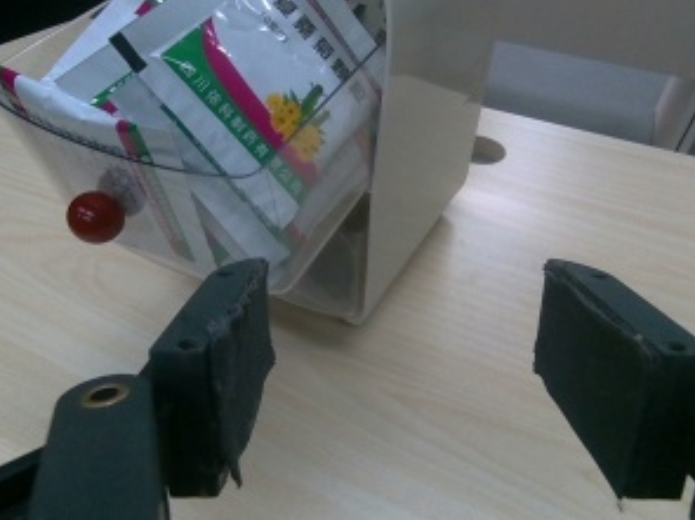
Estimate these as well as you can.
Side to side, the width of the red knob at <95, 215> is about 1.7cm.
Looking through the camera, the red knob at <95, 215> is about 16.2cm away.
